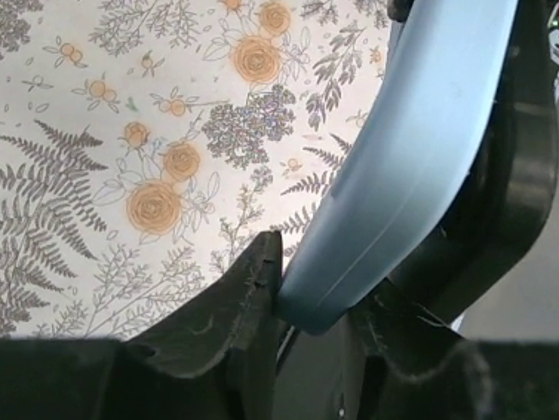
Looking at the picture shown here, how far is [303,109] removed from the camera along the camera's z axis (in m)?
0.483

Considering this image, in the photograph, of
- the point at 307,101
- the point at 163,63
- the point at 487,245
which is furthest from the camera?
the point at 307,101

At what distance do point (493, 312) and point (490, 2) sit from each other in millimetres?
476

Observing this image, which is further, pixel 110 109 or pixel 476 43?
pixel 110 109

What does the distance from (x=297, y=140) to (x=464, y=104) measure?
1.324ft

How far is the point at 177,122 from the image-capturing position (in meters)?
0.453

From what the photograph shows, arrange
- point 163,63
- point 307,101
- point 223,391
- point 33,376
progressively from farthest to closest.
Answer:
1. point 307,101
2. point 163,63
3. point 223,391
4. point 33,376

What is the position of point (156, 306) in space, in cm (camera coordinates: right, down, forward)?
(-9.0, 7.0, 43.8)

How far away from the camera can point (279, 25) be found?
48.3cm

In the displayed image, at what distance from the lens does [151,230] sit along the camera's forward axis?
44.2cm

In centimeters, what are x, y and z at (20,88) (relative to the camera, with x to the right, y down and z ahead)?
(-18.8, -8.9, 42.4)

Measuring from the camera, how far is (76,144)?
1.415 feet

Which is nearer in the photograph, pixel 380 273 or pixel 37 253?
pixel 380 273

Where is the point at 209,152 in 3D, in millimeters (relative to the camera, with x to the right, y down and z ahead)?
(-54, -46, 458)

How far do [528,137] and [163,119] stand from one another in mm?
394

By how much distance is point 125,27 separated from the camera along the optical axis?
44.8 centimetres

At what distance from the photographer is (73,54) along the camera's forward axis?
1.429 feet

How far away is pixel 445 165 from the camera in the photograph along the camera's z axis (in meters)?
0.077

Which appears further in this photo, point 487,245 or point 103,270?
point 103,270

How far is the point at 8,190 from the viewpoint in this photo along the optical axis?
16.40 inches

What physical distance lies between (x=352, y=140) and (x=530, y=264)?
20.8 centimetres

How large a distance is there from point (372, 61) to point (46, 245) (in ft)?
1.000

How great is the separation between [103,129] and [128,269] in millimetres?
105
